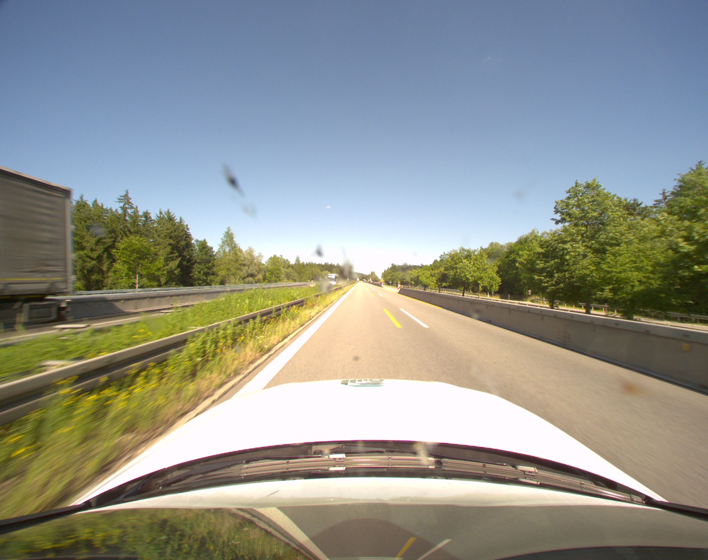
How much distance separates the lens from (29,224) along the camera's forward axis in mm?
6567

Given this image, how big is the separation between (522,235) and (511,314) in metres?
83.2

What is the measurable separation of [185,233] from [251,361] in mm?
77081

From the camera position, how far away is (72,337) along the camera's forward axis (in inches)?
131

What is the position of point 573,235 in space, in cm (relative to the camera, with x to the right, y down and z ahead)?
(1163, -229, 1439)

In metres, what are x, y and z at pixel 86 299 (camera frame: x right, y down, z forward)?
(-8.60, 0.65, 8.36)

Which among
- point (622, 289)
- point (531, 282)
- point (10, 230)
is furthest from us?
point (531, 282)

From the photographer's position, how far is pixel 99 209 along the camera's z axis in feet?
27.3

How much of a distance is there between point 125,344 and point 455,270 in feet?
96.3

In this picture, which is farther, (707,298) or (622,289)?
(622,289)

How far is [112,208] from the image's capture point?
8706 millimetres

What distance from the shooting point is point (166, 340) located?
3.52 m

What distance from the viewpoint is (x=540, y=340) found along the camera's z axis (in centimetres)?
664

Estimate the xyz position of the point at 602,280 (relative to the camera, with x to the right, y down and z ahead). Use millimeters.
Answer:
(11398, 110, 12382)

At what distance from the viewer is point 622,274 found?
1191 centimetres

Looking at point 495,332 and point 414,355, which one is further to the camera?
point 495,332

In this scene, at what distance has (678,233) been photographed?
7.92 m

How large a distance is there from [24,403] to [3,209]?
730 cm

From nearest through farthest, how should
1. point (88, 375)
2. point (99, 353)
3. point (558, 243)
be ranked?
point (88, 375) < point (99, 353) < point (558, 243)

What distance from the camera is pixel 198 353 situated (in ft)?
12.7

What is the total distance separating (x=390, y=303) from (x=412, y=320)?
8031mm

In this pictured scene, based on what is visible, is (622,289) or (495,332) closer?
(495,332)

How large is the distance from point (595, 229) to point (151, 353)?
19.1 metres
